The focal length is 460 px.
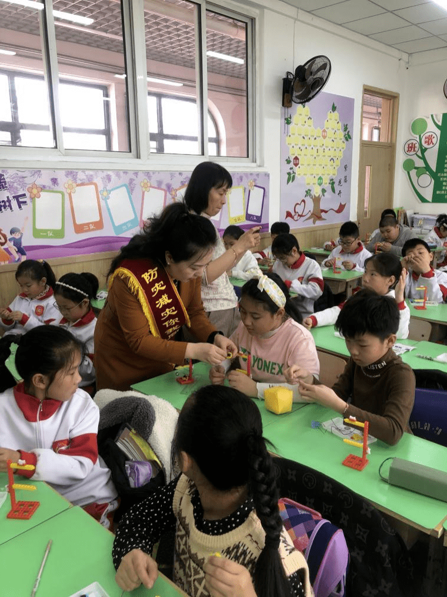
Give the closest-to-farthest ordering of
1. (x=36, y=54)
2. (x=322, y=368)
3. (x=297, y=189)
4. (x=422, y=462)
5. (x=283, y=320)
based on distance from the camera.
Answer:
(x=422, y=462) < (x=283, y=320) < (x=322, y=368) < (x=36, y=54) < (x=297, y=189)

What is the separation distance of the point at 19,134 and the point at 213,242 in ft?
8.61

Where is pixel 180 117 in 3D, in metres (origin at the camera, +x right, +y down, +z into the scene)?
(-0.44, -1.86, 4.68)

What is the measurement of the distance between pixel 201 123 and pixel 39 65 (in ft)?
5.58

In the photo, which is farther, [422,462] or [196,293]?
[196,293]

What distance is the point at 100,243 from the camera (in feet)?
13.1

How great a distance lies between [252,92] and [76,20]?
2.02 metres

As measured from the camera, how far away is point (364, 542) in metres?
1.00

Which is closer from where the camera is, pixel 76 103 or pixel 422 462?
pixel 422 462

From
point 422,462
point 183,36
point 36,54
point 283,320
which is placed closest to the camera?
point 422,462

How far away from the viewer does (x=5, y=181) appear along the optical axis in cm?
337

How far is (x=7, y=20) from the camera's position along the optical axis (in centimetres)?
345

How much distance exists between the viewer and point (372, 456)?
141 cm

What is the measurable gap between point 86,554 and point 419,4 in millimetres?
6021

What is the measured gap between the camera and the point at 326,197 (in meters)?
6.31

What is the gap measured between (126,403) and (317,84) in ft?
15.1

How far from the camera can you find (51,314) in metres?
3.21

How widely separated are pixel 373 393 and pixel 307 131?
4741mm

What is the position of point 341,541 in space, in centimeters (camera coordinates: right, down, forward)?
(25, 52, 98)

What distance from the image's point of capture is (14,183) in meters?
3.41

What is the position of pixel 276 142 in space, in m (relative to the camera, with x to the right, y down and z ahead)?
(0.62, -1.84, 5.37)

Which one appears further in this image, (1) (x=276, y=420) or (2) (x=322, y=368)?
(2) (x=322, y=368)

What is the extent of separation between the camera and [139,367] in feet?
6.61
